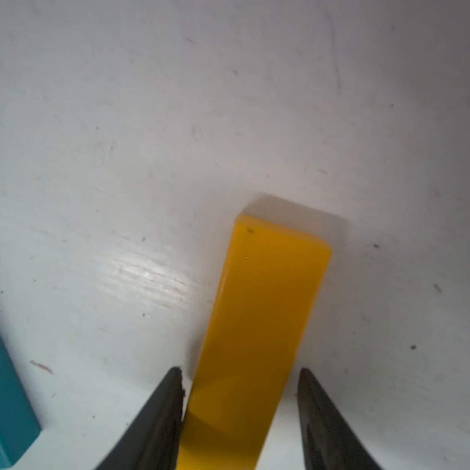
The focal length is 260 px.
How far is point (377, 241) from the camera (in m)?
0.09
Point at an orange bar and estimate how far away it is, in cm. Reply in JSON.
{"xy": [278, 258], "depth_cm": 7.6}
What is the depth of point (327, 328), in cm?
9.6
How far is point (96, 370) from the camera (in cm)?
10.4
